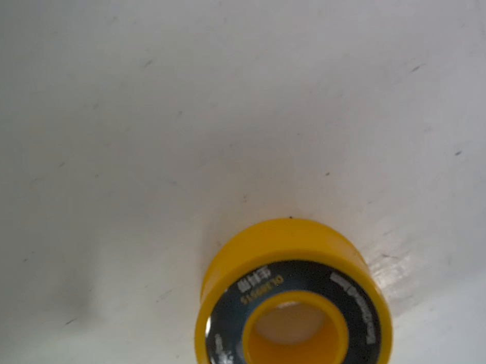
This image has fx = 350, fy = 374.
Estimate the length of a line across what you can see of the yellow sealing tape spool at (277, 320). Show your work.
Actual size ≈ 5.2 cm
Opposite edges: (200, 309), (391, 338)
Size in pixels = √((391 − 200)² + (338 − 309)²) = 193 px
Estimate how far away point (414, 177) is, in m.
0.10
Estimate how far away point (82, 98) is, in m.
0.09
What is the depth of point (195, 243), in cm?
10.6
